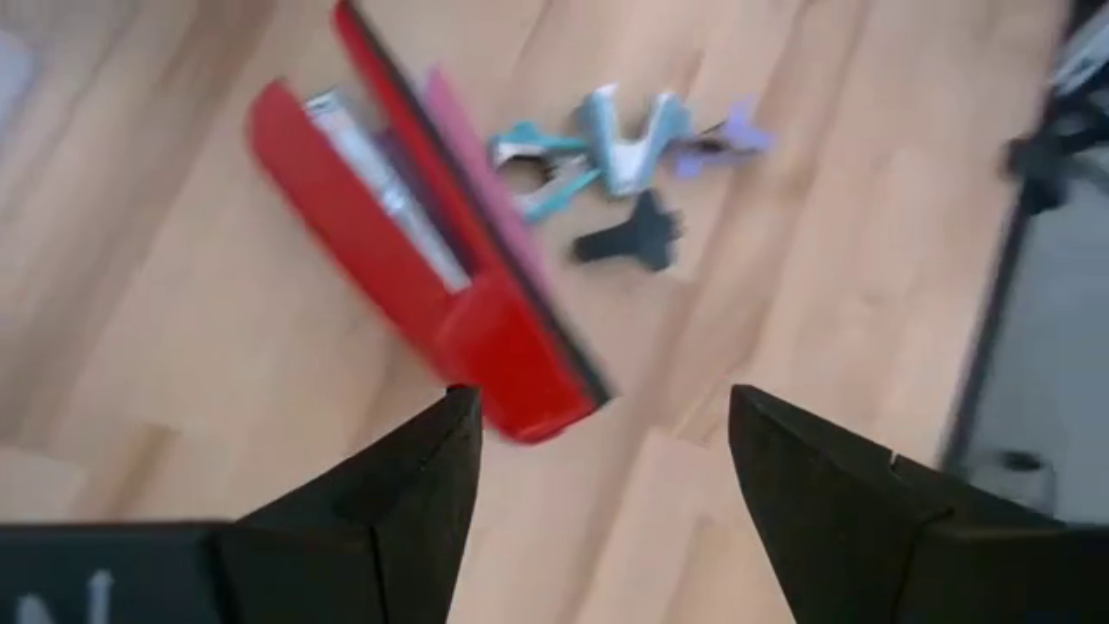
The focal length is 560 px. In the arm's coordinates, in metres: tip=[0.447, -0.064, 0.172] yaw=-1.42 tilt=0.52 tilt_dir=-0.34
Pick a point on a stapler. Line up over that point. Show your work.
Stapler: at (482, 326)
Spot straight below the gripper: (521, 399)
Error right in the picture ≈ -0.013 m
Error up in the picture ≈ 0.025 m
Picture right, in the arm's axes = (cos(yaw), sin(yaw)) = (cos(-1.42), sin(-1.42)) = (0.150, -0.989)
Picture up, in the arm's axes = (-sin(yaw), cos(yaw)) = (0.989, 0.150)
Move = error right · picture right + error up · picture up = -0.013 · (0.150, -0.989) + 0.025 · (0.989, 0.150) = (0.023, 0.017) m
Goal = tip + move = (0.447, -0.064) + (0.023, 0.017) = (0.470, -0.047) m
Distance to move = √(0.023² + 0.017²) = 0.029 m
Lined up before the move (within 0.02 m)? 0.029 ≥ 0.02, so no
